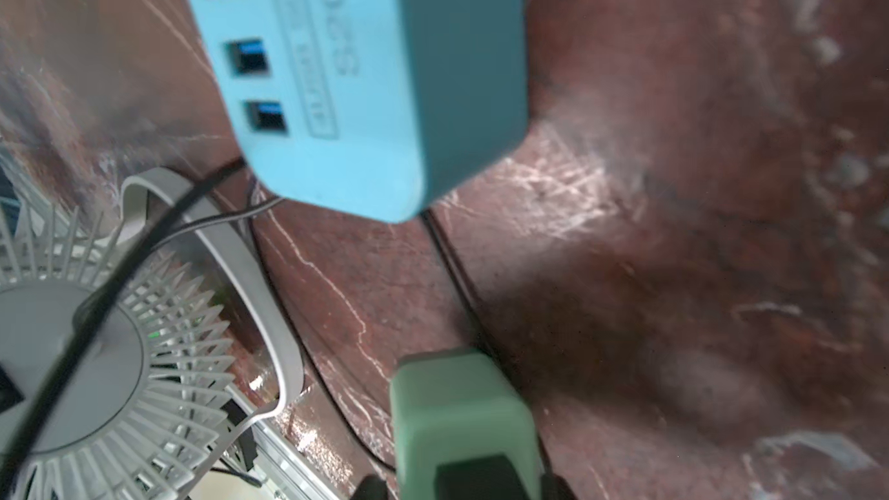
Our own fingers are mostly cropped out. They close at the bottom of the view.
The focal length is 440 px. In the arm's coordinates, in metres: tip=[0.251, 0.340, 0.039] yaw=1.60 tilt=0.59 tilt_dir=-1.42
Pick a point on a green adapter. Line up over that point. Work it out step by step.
Green adapter: at (458, 406)
Spot straight below the gripper: (464, 499)
Gap right in the image ≈ -0.003 m
Gap up in the image ≈ 0.021 m
Image right, in the arm's axes = (cos(yaw), sin(yaw)) = (cos(1.60), sin(1.60)) = (-0.029, 1.000)
Image up, in the arm's axes = (-sin(yaw), cos(yaw)) = (-1.000, -0.029)
Move = gap right · image right + gap up · image up = -0.003 · (-0.029, 1.000) + 0.021 · (-1.000, -0.029) = (-0.021, -0.004) m
Goal = tip + move = (0.251, 0.340) + (-0.021, -0.004) = (0.230, 0.336) m
Distance to move = √((-0.021)² + (-0.004)²) = 0.021 m
Lined up before moving (within 0.02 m)? 0.021 ≥ 0.02, so no
